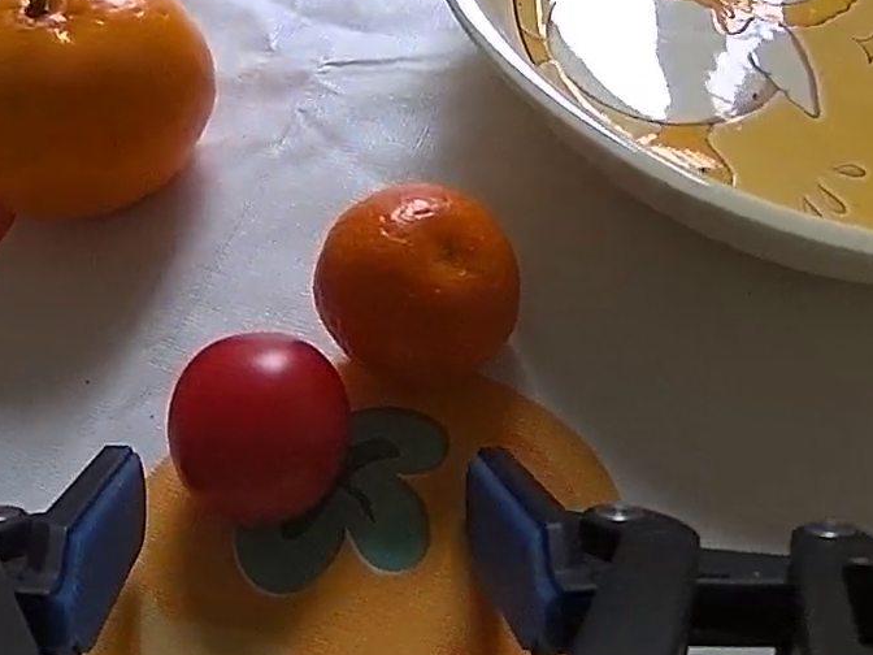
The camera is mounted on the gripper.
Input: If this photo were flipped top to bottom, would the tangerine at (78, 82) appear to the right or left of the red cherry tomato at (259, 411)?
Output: Left.
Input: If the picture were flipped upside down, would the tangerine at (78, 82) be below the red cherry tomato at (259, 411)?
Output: Yes.
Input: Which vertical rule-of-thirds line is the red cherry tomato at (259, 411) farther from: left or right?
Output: Right.
